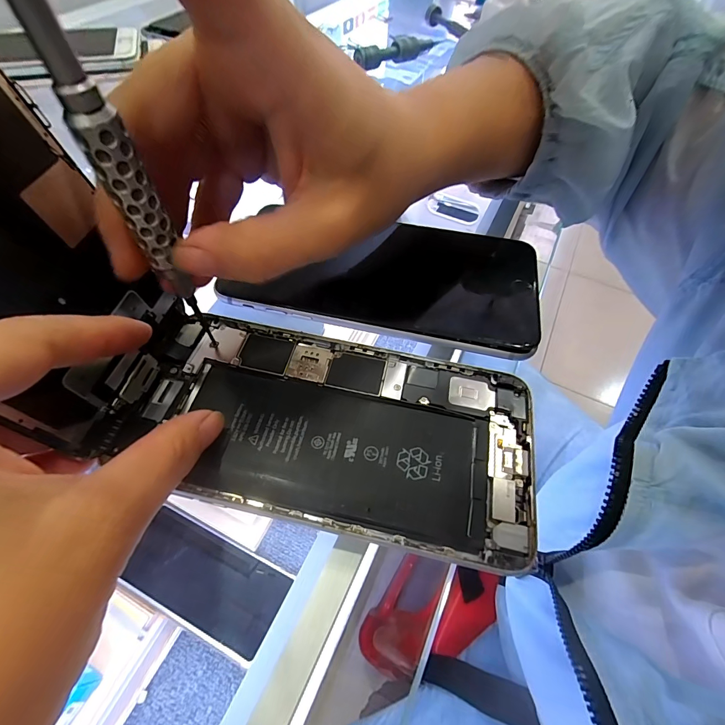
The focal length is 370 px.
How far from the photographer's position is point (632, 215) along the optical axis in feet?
0.804

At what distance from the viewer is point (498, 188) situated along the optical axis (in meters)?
0.223

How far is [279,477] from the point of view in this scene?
0.134m

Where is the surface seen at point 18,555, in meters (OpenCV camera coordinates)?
(-0.065, 0.036, 0.069)

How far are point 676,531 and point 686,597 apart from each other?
1.38 inches

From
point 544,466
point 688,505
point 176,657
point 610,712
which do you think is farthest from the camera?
point 544,466

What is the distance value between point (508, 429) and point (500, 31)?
0.651 feet

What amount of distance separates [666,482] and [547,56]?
0.197 m

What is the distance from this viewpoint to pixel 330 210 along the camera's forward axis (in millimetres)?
115

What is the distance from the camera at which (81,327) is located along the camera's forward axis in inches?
4.19

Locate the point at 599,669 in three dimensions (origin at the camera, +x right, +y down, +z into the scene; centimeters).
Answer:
(9.8, 12.8, 15.4)

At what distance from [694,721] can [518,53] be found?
0.278 meters

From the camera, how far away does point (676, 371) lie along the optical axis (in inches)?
8.17

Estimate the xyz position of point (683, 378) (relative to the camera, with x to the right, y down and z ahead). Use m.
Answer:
(0.175, 0.009, 0.202)

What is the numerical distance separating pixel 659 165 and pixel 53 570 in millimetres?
311

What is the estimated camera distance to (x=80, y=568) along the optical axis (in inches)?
2.99

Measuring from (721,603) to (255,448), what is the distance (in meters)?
0.216

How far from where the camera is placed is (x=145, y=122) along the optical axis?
0.101 m

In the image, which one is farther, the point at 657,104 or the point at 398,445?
the point at 657,104

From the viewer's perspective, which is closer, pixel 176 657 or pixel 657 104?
pixel 657 104

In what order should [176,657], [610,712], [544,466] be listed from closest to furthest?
[610,712]
[176,657]
[544,466]

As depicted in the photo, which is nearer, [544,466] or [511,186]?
[511,186]

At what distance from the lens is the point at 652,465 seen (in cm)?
17.1
